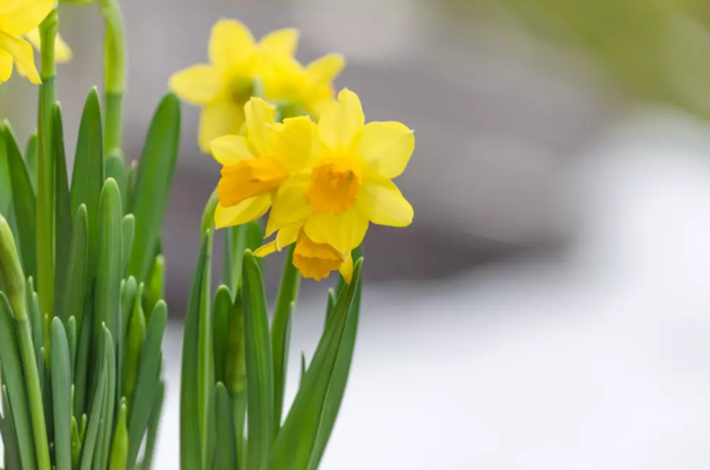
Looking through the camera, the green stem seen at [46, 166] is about 407 mm away.
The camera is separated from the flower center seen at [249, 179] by 362 mm.
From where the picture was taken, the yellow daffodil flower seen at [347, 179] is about 362 mm away.
